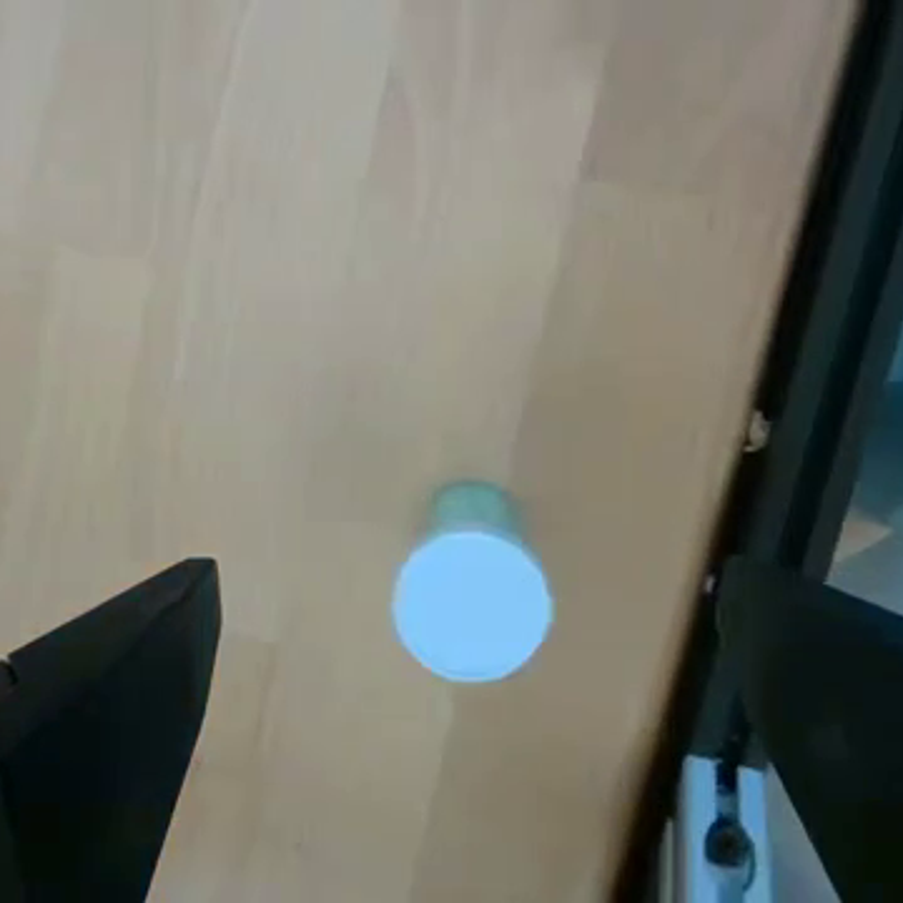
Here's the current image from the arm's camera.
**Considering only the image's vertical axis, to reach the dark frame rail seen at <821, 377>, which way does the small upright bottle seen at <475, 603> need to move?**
up

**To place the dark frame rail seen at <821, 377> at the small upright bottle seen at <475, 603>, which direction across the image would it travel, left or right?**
left

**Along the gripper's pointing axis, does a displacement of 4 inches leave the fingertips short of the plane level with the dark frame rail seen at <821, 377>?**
no

